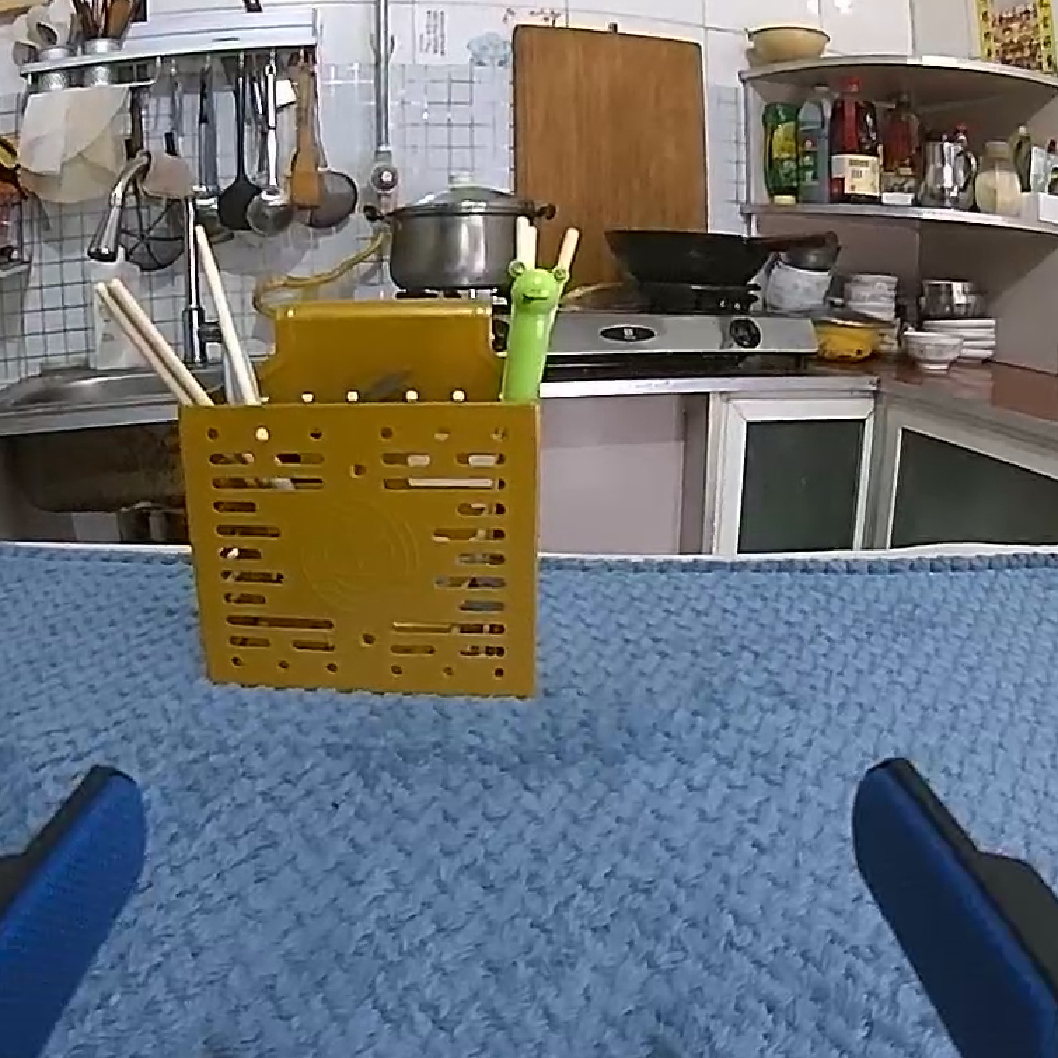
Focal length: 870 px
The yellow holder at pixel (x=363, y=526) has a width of 14.9cm.
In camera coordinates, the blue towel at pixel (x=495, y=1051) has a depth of 18.9cm.
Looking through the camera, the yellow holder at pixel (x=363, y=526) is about 35.6cm away.
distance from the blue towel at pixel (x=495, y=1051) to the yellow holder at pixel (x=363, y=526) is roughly 21.9cm
